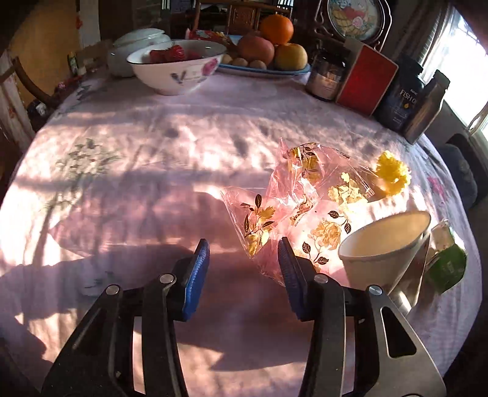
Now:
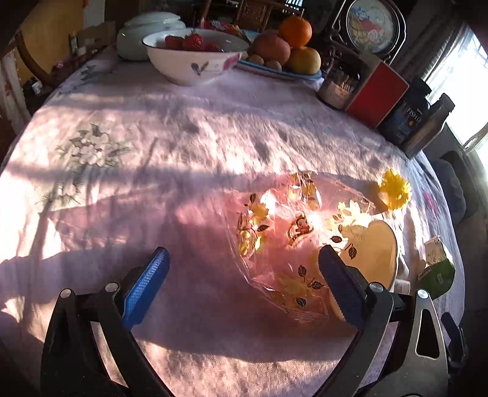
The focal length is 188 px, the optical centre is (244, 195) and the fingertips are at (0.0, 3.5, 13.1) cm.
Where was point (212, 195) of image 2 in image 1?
[187, 192]
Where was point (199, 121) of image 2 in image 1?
[180, 126]
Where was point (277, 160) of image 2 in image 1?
[256, 154]
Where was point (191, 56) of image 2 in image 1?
[170, 67]
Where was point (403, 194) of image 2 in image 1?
[400, 178]
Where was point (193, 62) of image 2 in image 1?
[172, 72]
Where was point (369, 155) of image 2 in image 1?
[363, 142]
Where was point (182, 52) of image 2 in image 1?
[164, 64]
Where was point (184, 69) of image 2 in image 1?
[166, 80]
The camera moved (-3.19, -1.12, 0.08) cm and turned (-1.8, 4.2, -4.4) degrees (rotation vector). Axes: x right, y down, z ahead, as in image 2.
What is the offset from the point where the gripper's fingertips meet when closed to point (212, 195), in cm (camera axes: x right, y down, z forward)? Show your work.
Match in image 1: (187, 192)
Lens distortion: small
Corrected for the turn = (187, 192) rotated by (1.8, -4.2, 4.4) degrees = (172, 181)
Disparity in x = 172 - 212 = -40 px
Pixels from centre = 172 - 244 = -72 px
Depth = (focal length · move right - pixels from centre · move ahead) / disparity = (188 · (-3.19) - (-72) · 0.08) / (-40) = (-599.72 - (-5.76)) / (-40) = -593.96 / (-40) = 14.8 cm
Right of the camera = (x - centre x) · depth / focal length = (212 - 244) · 14.8 / 188 = -2.5 cm
Down from the camera = (y - centre y) · depth / focal length = (195 - 195) · 14.8 / 188 = 0.0 cm
From the fingertips = (right, down, depth) - fingertips = (-2.5, 0.0, 14.8) - (0.0, 3.5, 13.1) = (-2.5, -3.5, 1.7) cm
Between the fingers? no
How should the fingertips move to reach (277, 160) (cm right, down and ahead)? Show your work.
Match in image 1: (256, 154)
Lens distortion: small
Corrected for the turn = (256, 154) rotated by (1.8, -4.2, 4.4) degrees = (246, 148)
Disparity in x = 246 - 277 = -31 px
Pixels from centre = 246 - 244 = 2 px
Depth = (focal length · move right - pixels from centre · move ahead) / disparity = (188 · (-3.19) - 2 · 0.08) / (-31) = (-599.72 - 0.16) / (-31) = -599.88 / (-31) = 19.4 cm
Right of the camera = (x - centre x) · depth / focal length = (277 - 244) · 19.4 / 188 = 3.4 cm
Down from the camera = (y - centre y) · depth / focal length = (160 - 195) · 19.4 / 188 = -3.6 cm
From the fingertips = (right, down, depth) - fingertips = (3.4, -3.6, 19.4) - (0.0, 3.5, 13.1) = (3.4, -7.1, 6.3) cm
Between the fingers? no
